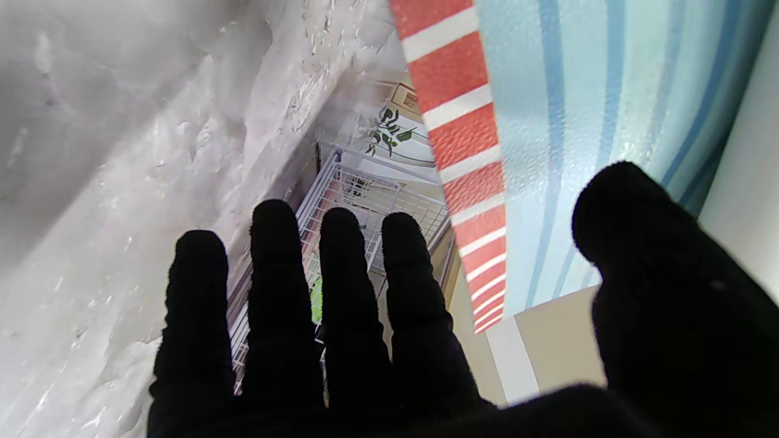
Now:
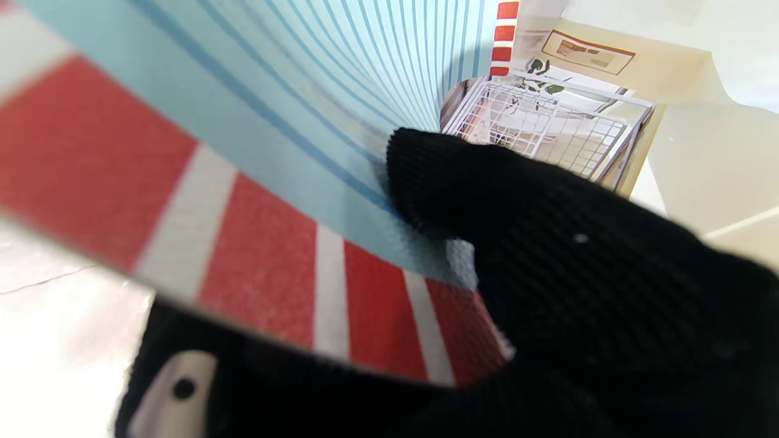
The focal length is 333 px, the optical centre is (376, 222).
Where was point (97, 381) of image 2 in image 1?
out of view
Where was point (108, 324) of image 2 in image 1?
out of view
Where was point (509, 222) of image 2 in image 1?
out of view
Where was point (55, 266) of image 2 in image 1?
out of view
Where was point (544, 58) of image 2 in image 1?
[394, 108]
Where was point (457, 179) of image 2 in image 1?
out of view
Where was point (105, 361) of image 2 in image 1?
out of view
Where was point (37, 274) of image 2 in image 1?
out of view
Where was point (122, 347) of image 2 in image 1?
out of view
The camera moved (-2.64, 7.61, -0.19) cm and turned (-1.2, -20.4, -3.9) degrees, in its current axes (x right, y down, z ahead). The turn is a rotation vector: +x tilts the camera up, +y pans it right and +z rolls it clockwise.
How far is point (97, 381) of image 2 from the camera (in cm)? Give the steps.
Match in image 1: out of view, so can't triangulate
Depth by eye ≈ 14.9 cm
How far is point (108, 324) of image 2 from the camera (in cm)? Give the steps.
Match in image 1: out of view, so can't triangulate
Depth by eye ≈ 14.2 cm
